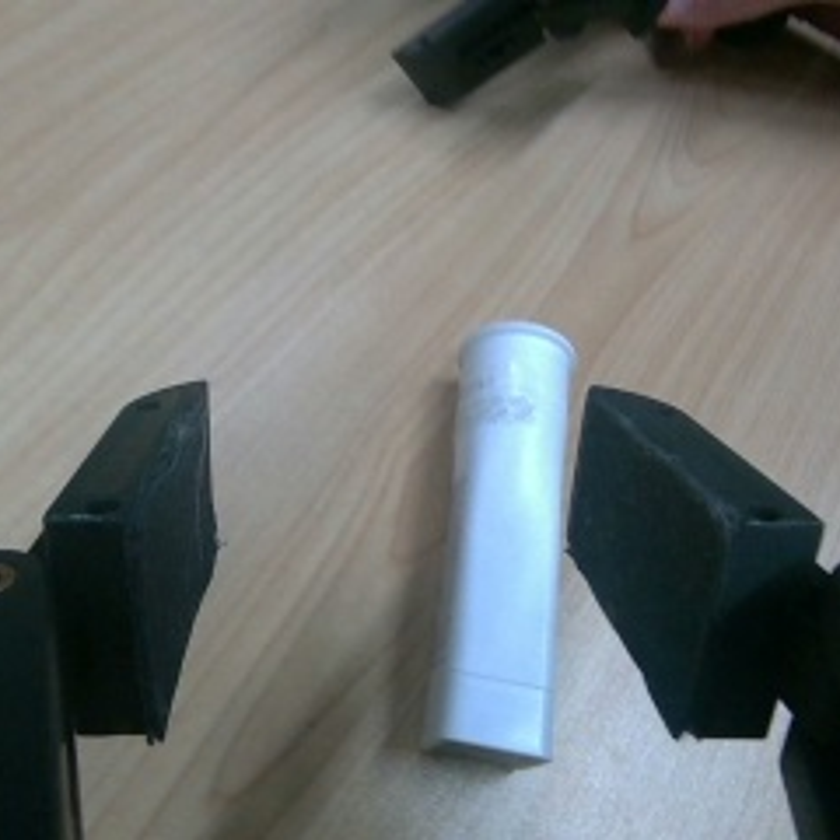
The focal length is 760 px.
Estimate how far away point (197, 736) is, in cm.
14.1
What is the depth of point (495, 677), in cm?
13.2
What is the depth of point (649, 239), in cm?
22.2
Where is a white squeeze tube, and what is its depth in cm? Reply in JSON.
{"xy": [488, 722], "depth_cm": 12.8}
